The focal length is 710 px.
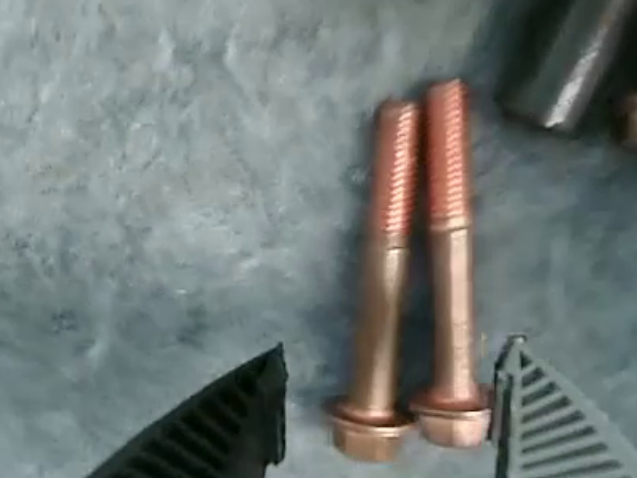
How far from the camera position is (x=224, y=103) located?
0.158 metres

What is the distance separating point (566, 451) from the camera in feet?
0.319

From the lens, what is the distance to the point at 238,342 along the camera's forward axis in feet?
0.543

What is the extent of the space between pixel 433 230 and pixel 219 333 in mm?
55

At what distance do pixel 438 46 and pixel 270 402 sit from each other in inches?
3.22

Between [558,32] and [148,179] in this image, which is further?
[148,179]

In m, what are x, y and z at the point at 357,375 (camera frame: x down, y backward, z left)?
(0.030, -0.154, -0.008)

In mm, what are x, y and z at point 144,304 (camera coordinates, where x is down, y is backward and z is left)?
(15, -167, 40)

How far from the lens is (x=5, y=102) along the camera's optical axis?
164 mm

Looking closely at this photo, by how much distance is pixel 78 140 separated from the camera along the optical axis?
16.3cm

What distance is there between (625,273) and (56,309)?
0.424ft

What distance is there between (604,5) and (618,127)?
0.077 ft

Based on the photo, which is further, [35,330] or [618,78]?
[35,330]

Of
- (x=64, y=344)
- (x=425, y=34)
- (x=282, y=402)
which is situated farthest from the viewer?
(x=64, y=344)

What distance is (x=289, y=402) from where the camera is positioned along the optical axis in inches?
6.55

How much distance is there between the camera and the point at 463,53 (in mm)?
150

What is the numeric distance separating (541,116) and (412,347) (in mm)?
58

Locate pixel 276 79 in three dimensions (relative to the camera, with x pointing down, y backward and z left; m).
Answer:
(-0.034, -0.156, 0.009)

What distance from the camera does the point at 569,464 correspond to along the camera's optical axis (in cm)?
9.5

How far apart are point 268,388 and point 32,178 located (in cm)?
8.3

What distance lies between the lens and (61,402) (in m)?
0.174

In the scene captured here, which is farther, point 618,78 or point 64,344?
point 64,344

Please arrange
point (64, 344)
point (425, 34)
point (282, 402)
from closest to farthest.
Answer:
1. point (282, 402)
2. point (425, 34)
3. point (64, 344)
